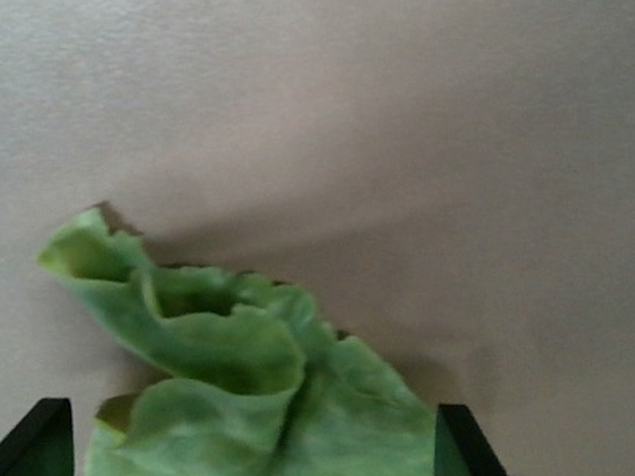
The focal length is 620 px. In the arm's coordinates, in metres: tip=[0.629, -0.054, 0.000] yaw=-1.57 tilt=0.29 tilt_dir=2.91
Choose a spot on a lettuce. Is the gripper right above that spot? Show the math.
Lettuce: at (242, 433)
Spot straight below the gripper: (255, 434)
Gap right in the image ≈ -0.001 m
Gap up in the image ≈ 0.013 m
Image right, in the arm's axes = (cos(yaw), sin(yaw)) = (cos(-1.57), sin(-1.57)) = (0.001, -1.000)
Image up, in the arm's axes = (-sin(yaw), cos(yaw)) = (1.000, 0.001)
Move = gap right · image right + gap up · image up = -0.001 · (0.001, -1.000) + 0.013 · (1.000, 0.001) = (0.013, 0.001) m
Goal = tip + move = (0.629, -0.054) + (0.013, 0.001) = (0.642, -0.053) m
Distance to move = √(0.013² + 0.001²) = 0.013 m
Lined up (within 0.02 m)? 0.013 < 0.02, so yes
